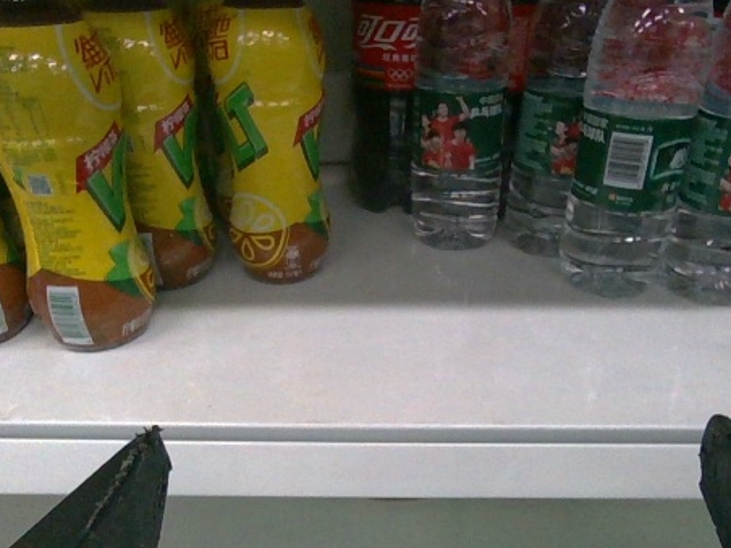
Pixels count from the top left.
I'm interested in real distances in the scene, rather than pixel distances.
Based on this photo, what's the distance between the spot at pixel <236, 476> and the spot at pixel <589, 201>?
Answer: 26.0cm.
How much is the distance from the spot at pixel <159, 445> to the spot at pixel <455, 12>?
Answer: 37.8cm.
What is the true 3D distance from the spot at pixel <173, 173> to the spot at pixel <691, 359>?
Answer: 31.8cm.
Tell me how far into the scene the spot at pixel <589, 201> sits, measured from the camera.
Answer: 39.6cm.
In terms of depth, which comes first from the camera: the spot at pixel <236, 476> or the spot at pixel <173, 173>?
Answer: The spot at pixel <236, 476>.
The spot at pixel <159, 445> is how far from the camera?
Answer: 9.7cm.
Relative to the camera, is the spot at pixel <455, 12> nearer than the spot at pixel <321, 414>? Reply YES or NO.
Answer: NO.
